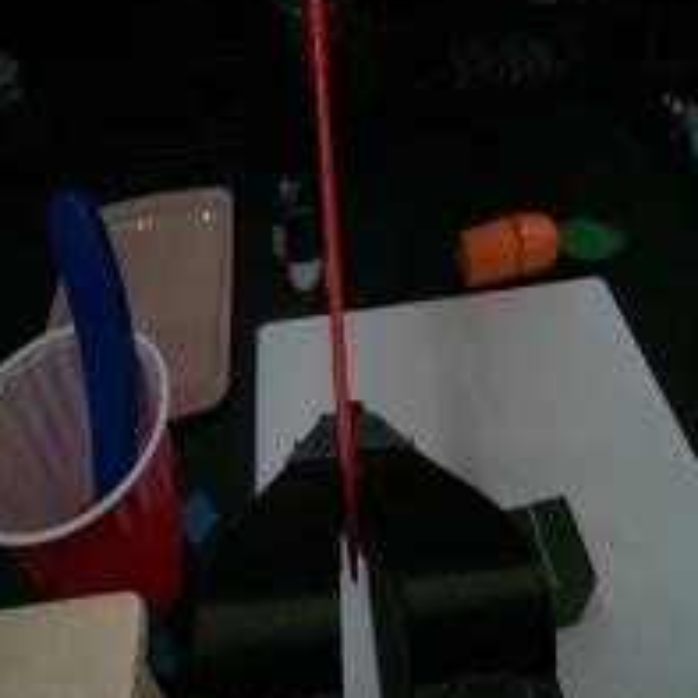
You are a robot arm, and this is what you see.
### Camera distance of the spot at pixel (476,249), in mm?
400 millimeters

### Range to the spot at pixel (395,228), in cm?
47.1 centimeters

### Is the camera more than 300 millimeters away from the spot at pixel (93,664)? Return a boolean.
False

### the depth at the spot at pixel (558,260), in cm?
43.1 centimeters

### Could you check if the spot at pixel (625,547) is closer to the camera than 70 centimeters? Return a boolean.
True

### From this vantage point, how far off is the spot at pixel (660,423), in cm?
33.4 centimeters

